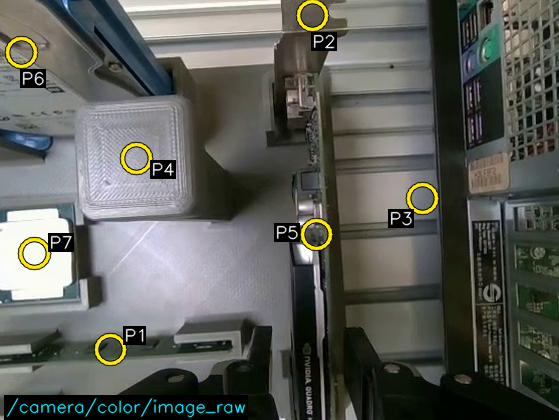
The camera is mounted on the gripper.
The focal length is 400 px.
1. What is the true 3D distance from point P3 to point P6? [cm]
roughly 20.6 cm
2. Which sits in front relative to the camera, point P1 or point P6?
point P6
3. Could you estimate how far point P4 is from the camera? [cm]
roughly 9.4 cm
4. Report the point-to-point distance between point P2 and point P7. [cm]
roughly 19.3 cm
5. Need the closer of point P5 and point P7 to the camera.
point P5
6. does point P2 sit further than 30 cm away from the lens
no
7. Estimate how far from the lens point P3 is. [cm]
roughly 23.8 cm
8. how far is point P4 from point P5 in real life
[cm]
roughly 8.6 cm
